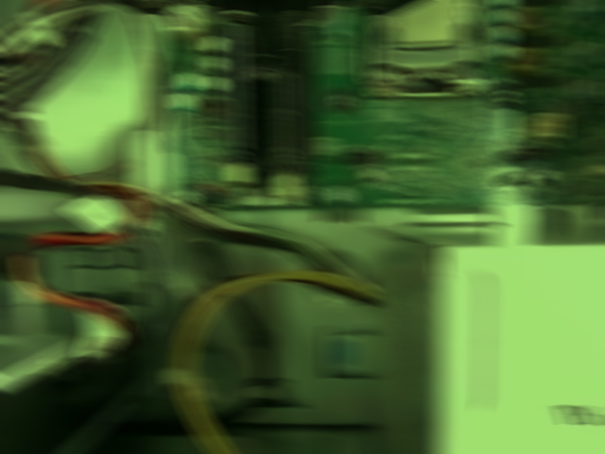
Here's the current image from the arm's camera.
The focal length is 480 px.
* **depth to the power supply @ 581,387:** 8.0 cm.
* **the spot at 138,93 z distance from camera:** 24.2 cm.
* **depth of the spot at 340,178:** 22.3 cm.
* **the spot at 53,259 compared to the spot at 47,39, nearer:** The spot at 47,39.
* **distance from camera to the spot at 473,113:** 21.9 cm.
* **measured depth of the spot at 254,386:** 23.6 cm.
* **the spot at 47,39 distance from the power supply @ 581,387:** 19.6 cm.
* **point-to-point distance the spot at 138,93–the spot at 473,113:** 16.4 cm.
